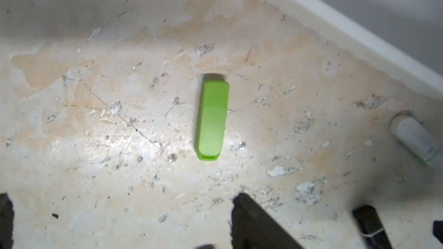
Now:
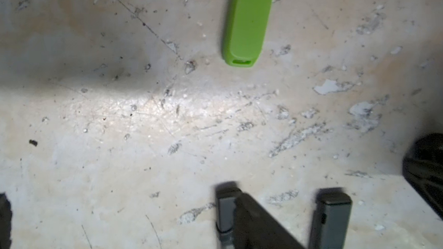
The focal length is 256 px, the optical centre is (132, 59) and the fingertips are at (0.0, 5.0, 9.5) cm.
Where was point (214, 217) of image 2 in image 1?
out of view
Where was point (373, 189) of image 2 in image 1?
out of view
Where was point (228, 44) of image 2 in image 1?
[198, 143]
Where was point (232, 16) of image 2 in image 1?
[200, 123]
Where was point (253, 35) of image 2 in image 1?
[216, 137]
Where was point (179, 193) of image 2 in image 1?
out of view
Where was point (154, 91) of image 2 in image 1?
[145, 176]
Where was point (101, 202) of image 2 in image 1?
out of view
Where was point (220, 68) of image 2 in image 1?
[193, 159]
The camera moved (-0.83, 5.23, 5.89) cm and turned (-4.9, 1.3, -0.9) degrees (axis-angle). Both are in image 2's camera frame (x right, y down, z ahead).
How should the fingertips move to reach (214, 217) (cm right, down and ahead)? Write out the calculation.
In image 1: out of view, so can't triangulate
Depth ≈ 17.6 cm
Right of the camera ≈ 5.6 cm
Down from the camera ≈ 10.1 cm
Offset = (right, down, depth) - fingertips = (5.6, 10.1, 17.6) - (0.0, 5.0, 9.5) = (5.6, 5.1, 8.1) cm
Between the fingers? no
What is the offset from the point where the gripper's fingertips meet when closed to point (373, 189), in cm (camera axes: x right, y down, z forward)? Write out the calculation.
In image 1: out of view, so can't triangulate
Depth ≈ 17.5 cm
Right of the camera ≈ 16.6 cm
Down from the camera ≈ 8.3 cm
Offset = (right, down, depth) - fingertips = (16.6, 8.3, 17.5) - (0.0, 5.0, 9.5) = (16.6, 3.3, 8.0) cm
Between the fingers? no
